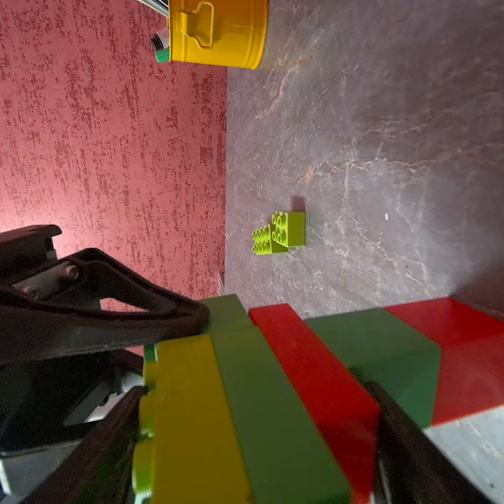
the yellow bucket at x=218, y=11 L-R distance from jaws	left 4.0 cm
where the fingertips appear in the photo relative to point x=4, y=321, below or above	below
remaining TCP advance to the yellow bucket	34.1 cm
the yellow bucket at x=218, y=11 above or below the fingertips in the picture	above
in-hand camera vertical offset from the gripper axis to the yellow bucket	up 15.2 cm
